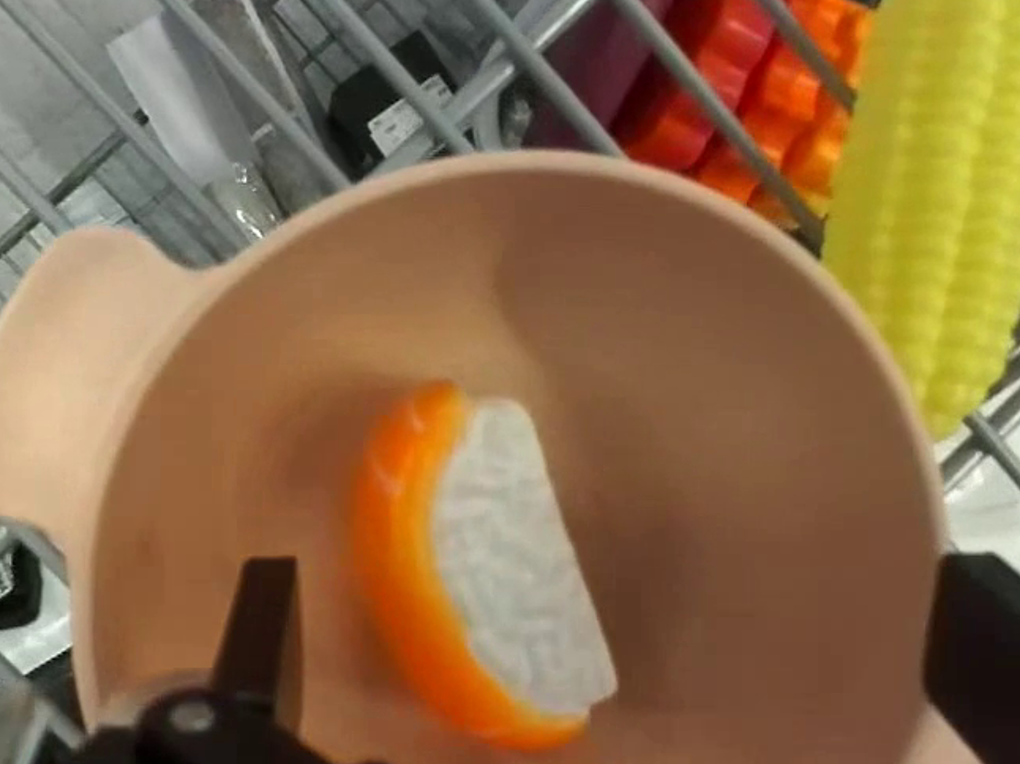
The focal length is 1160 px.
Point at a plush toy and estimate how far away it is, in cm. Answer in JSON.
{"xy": [485, 589], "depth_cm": 19.3}
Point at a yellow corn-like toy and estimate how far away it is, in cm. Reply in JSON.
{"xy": [951, 146], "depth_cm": 18.8}
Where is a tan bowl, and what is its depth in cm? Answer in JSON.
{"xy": [747, 370], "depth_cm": 18.0}
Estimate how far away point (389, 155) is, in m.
0.659
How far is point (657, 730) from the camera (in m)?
0.193
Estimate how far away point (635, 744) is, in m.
0.192
